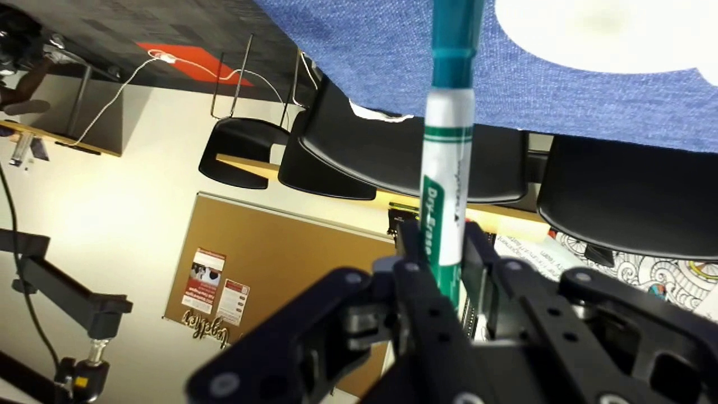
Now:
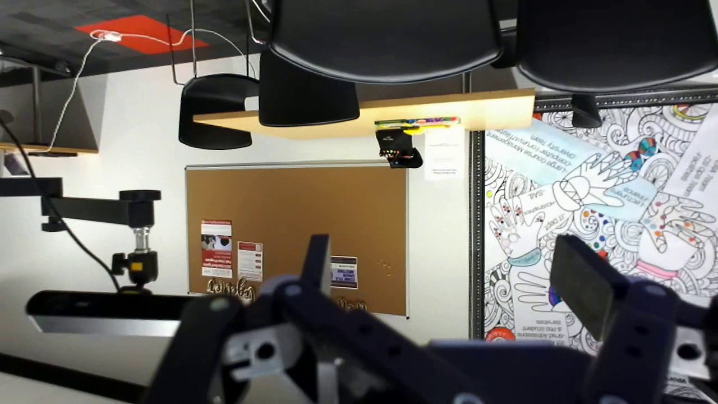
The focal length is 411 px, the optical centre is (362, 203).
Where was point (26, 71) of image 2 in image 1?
[80, 67]
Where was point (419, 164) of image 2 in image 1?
hidden
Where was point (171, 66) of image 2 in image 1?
[213, 96]
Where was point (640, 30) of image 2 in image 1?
[667, 203]
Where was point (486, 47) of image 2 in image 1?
[509, 187]
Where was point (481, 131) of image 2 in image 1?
[492, 234]
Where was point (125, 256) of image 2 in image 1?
[75, 363]
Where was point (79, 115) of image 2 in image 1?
[115, 118]
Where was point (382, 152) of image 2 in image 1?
[390, 231]
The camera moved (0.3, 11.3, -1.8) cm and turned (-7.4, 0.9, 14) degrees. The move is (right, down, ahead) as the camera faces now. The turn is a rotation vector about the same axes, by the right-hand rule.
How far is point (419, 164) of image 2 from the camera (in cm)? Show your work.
Match in image 1: hidden, so can't triangulate
Depth by eye ~ 260.8 cm
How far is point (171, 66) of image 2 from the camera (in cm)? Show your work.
Match in image 1: (213, 96)
Lens distortion: small
With the camera's turn undone = (213, 96) rotated by (7.4, -0.9, -14) degrees = (171, 79)
Shift in y = 79 - 66 = 13 px
Pixels from centre = 79 - 203 = -124 px
Depth = (focal length * move down - pixels from centre * move ahead) / shift = (411 * 11.3 - (-124) * (-1.8)) / 13 = (4644.3 - 223.2) / 13 = 4421.1 / 13 = 340.1 cm
